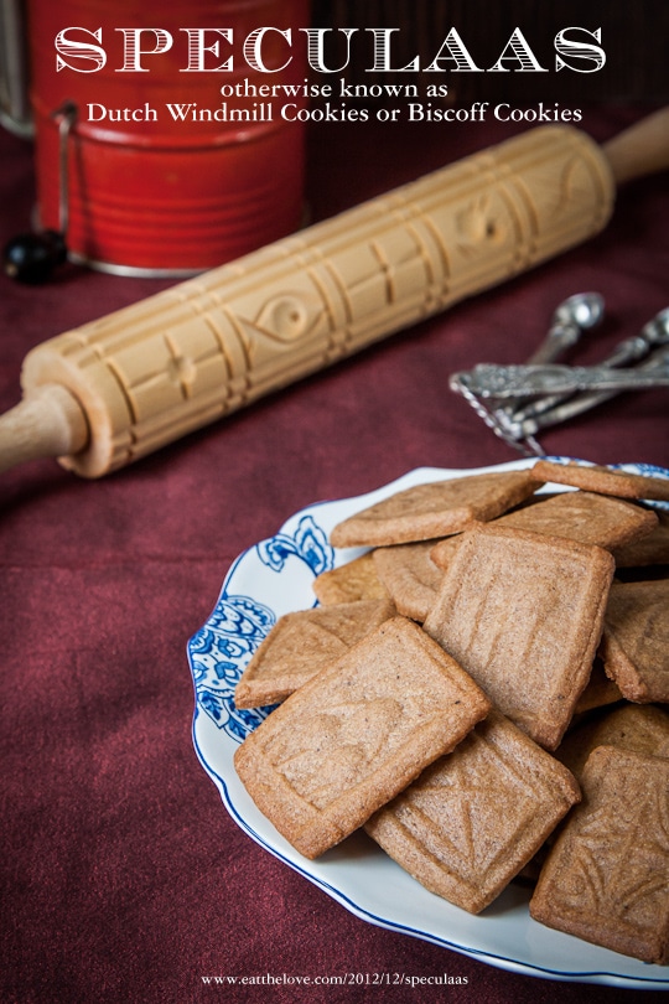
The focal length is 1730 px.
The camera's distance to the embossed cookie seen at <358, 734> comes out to forty-six centimetres.
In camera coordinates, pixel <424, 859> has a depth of forty-five centimetres.
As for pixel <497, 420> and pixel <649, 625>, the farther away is pixel <497, 420>.
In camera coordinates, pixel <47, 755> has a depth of fifty-three centimetres.
